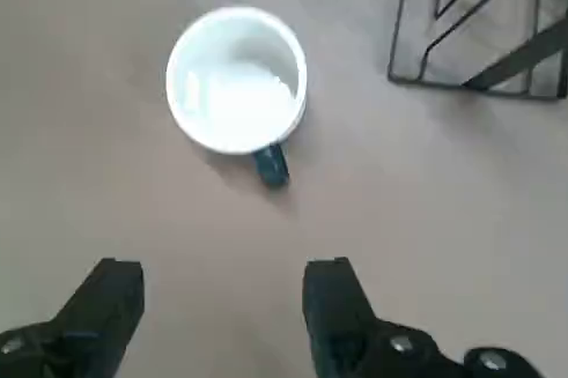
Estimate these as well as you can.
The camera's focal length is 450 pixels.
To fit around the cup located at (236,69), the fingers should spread 9.5 centimeters.
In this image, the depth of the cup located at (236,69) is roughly 38.1 centimeters.
